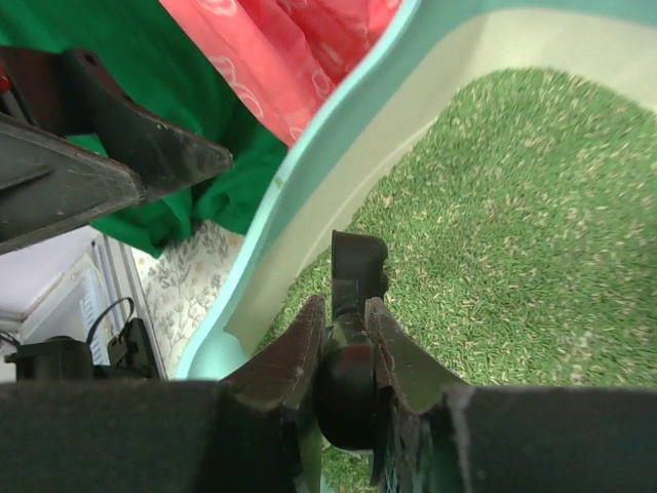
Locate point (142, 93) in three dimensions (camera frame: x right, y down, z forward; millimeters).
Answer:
(-185, -152, 450)

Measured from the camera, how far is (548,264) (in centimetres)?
34.4

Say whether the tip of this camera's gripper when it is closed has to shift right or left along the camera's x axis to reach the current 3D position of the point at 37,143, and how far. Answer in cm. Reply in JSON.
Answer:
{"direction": "left", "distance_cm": 12.2}

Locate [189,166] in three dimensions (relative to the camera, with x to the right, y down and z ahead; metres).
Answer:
(-0.085, -0.049, 0.276)

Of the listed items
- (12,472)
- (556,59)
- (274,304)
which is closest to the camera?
(12,472)

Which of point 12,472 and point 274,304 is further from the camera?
point 274,304

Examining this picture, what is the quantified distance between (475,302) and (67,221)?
0.293m

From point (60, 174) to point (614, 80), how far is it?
385 millimetres

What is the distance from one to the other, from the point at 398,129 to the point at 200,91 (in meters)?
0.236

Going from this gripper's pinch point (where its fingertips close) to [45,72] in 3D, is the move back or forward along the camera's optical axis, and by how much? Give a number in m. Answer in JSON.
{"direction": "forward", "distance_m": 0.108}

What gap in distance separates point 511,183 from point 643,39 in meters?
0.134

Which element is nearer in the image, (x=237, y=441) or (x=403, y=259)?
(x=237, y=441)

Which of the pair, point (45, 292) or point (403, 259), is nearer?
point (403, 259)

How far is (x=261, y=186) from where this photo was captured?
0.551 meters

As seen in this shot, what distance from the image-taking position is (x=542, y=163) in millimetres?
364

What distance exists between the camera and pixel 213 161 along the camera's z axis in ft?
0.894

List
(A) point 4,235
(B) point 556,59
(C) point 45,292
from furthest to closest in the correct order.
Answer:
(C) point 45,292
(B) point 556,59
(A) point 4,235

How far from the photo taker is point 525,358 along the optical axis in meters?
0.331

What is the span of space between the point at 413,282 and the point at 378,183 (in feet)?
0.334

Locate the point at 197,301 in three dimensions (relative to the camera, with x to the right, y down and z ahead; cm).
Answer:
(-16.5, 7.0, 56.9)

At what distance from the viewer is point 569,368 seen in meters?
0.314

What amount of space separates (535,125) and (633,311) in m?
0.170

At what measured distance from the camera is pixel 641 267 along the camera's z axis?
307mm

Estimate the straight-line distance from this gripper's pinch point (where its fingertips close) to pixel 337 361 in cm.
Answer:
4.0

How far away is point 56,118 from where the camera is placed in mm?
252

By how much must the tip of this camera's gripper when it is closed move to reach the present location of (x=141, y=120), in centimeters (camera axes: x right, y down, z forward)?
(-11.9, -9.6, 12.4)

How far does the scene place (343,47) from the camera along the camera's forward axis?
1.439 feet
